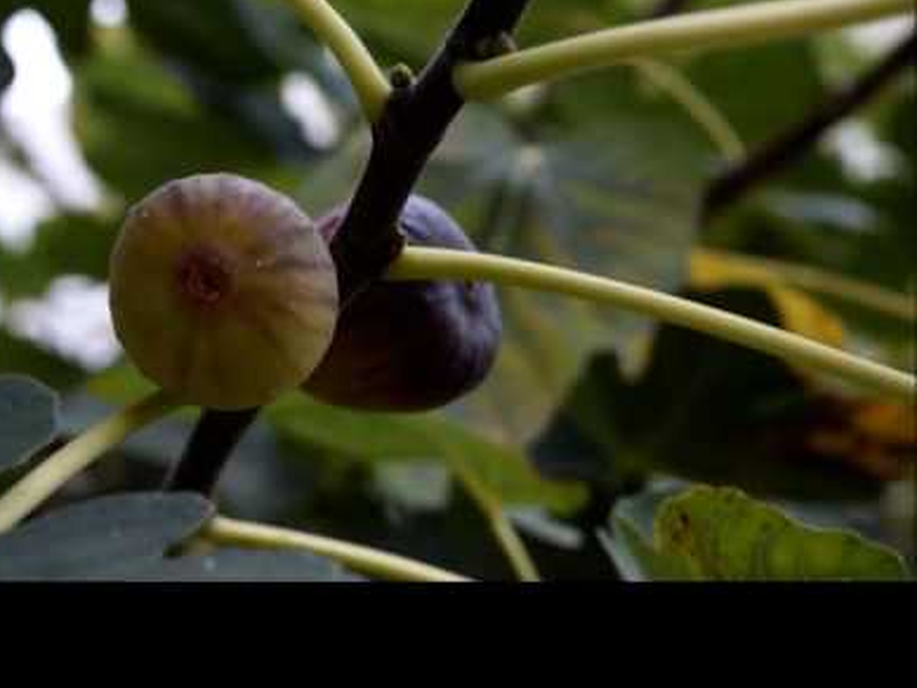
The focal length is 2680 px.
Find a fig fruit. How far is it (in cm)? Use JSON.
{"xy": [222, 290], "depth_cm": 48.6}
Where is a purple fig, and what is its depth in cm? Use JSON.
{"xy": [411, 331], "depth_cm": 53.4}
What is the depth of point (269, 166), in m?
1.09
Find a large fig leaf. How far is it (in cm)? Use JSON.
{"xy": [559, 217], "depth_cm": 87.9}
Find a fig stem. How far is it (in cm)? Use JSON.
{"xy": [36, 481], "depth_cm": 51.7}
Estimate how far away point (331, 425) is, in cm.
74.6
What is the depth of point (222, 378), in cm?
49.2
